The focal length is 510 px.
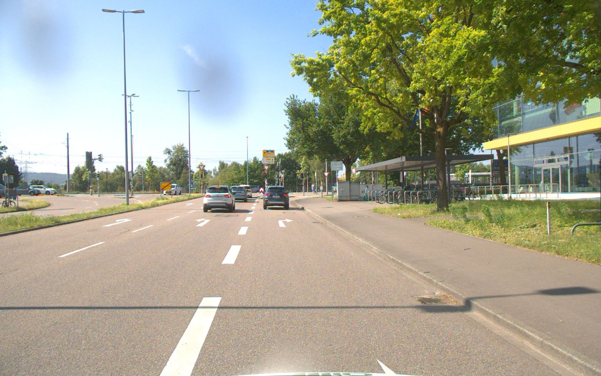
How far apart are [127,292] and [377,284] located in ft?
12.5

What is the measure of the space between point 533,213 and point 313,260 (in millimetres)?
9115

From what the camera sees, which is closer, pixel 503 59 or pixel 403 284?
pixel 403 284

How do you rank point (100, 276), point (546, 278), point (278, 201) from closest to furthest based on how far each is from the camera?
point (546, 278)
point (100, 276)
point (278, 201)

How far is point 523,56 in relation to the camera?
12.1 m

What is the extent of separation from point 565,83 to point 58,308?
11.9 m

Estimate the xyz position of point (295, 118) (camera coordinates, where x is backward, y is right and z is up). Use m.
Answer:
(-45.11, -0.87, 5.67)

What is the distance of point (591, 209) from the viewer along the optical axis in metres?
15.6

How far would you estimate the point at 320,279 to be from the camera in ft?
28.1

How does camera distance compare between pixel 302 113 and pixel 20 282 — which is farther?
pixel 302 113

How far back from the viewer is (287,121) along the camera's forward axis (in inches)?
1778

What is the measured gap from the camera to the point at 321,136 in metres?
44.5

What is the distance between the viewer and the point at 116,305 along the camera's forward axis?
6606mm

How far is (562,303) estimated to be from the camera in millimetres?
6130

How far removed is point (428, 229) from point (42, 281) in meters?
11.2

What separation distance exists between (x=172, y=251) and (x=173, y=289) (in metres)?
4.64

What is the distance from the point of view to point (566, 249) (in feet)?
32.6

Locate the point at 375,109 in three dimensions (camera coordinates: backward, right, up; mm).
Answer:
(-27606, 3830, 3902)

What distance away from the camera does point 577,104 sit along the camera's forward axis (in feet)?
41.2

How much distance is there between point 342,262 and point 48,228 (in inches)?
502

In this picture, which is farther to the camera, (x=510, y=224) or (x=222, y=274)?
(x=510, y=224)

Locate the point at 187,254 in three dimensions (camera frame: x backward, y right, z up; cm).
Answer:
(-1155, -268, -151)

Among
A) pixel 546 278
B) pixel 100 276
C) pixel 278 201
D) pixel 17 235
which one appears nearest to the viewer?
pixel 546 278
